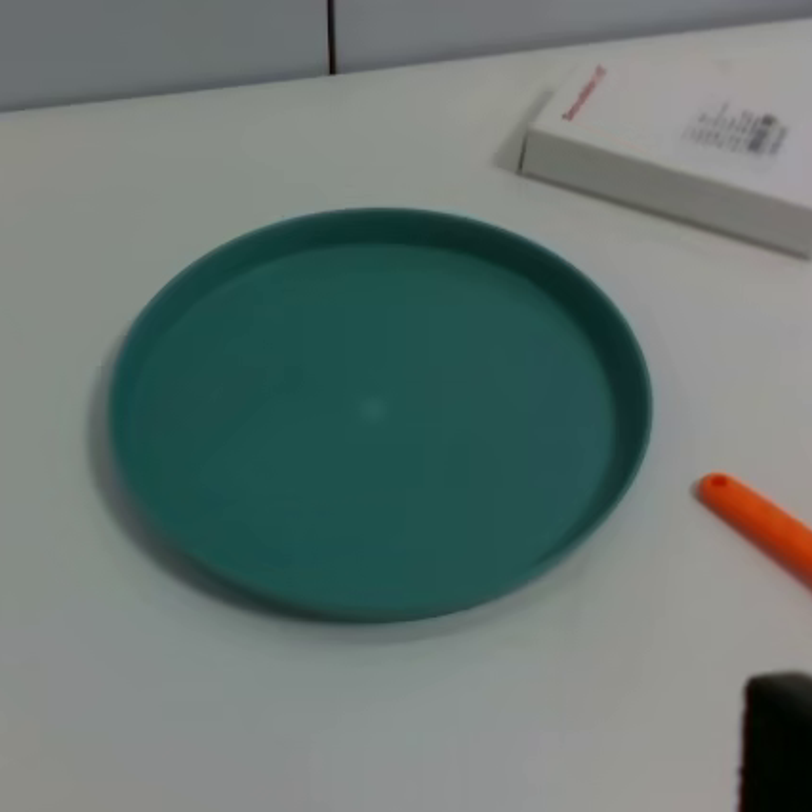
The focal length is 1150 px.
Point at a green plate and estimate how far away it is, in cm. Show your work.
Pixel: (380, 410)
Opposite edges: (111, 415), (649, 415)
Apparent size = 649 − 111 = 538 px
Actual size ≈ 22.5 cm
Depth = focal length × actual size / apparent size = 1150 × 22.5 / 538 = 48.1 cm
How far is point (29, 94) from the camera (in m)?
0.66
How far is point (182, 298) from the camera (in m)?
0.54
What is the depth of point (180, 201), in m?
0.61
